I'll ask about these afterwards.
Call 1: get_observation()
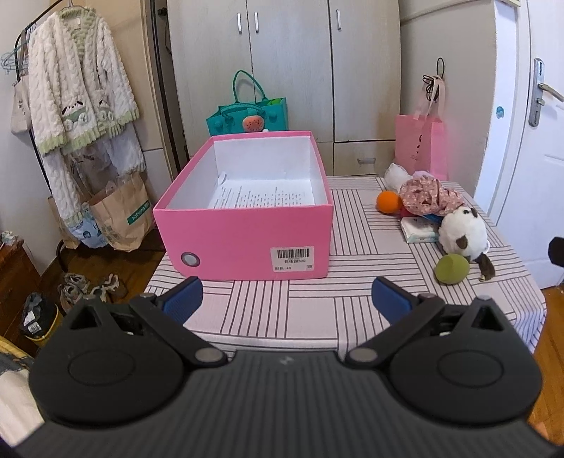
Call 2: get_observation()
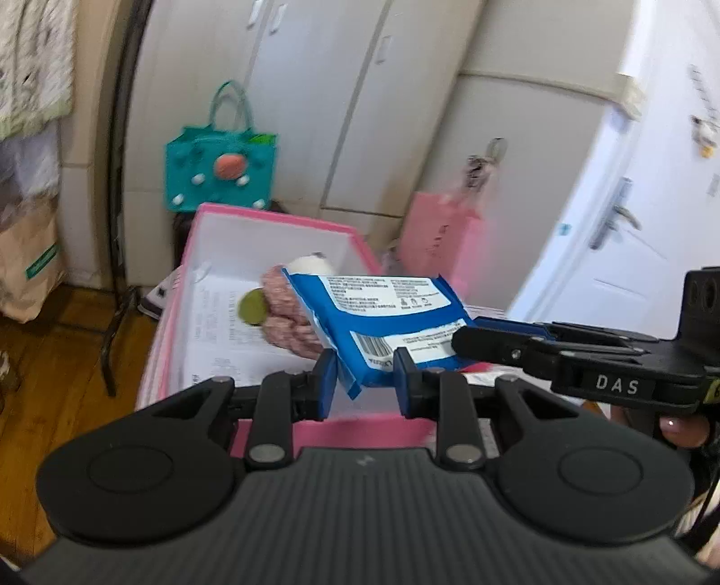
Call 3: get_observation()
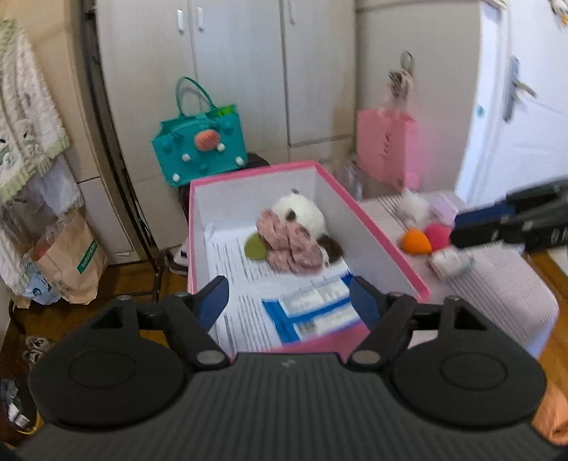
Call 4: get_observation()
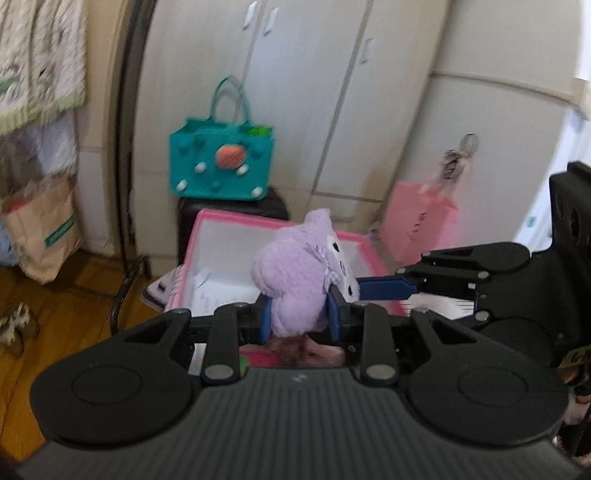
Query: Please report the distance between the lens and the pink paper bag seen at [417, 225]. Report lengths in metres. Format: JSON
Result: {"answer_m": 0.88}
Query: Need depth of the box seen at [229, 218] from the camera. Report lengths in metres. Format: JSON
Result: {"answer_m": 0.30}
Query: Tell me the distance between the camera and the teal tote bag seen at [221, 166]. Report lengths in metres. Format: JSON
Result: {"answer_m": 0.73}
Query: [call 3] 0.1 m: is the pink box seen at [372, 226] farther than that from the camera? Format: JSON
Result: {"answer": true}
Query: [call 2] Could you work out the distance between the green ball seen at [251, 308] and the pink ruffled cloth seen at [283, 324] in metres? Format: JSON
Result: {"answer_m": 0.05}
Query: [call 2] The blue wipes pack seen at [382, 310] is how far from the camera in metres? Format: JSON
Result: {"answer_m": 0.19}
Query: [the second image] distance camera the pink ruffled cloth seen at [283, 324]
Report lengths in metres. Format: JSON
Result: {"answer_m": 0.35}
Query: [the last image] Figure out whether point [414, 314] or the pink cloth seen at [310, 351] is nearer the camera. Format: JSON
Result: {"answer": "point [414, 314]"}
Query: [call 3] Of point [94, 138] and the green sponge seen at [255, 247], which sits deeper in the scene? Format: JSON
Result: {"answer": "point [94, 138]"}
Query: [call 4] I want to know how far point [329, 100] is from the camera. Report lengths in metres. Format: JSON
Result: {"answer_m": 0.91}
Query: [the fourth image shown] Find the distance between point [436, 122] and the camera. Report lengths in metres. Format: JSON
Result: {"answer_m": 0.94}
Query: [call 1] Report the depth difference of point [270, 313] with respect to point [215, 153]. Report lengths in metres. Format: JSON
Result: {"answer_m": -0.24}
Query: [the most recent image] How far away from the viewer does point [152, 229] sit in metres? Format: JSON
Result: {"answer_m": 1.00}
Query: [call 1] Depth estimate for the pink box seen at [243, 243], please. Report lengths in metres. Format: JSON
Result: {"answer_m": 0.29}
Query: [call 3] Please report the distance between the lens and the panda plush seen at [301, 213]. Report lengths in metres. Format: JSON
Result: {"answer_m": 0.39}
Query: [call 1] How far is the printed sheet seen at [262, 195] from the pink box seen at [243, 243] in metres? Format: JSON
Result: {"answer_m": 0.23}
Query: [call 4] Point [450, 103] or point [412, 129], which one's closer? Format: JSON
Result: {"answer": "point [450, 103]"}
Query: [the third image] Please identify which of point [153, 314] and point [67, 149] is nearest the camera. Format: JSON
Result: {"answer": "point [153, 314]"}
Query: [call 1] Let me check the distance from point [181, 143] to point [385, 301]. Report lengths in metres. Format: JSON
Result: {"answer_m": 1.32}
